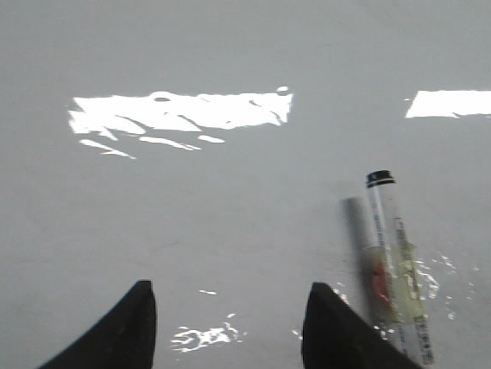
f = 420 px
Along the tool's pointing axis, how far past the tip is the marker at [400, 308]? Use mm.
about 96 mm
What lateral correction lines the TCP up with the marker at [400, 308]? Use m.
0.092 m to the right
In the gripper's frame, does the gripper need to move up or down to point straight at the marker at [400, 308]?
down
